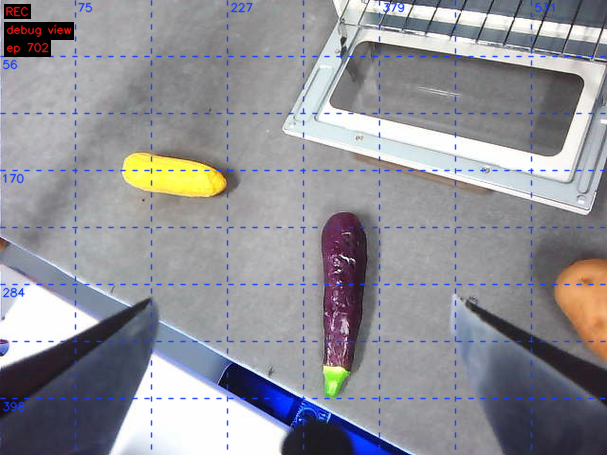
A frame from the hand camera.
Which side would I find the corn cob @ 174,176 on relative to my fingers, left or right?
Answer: left
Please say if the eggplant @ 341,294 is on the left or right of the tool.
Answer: right
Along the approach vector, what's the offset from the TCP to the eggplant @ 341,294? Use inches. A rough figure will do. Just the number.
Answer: 9
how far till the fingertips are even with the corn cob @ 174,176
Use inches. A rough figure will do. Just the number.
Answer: 14
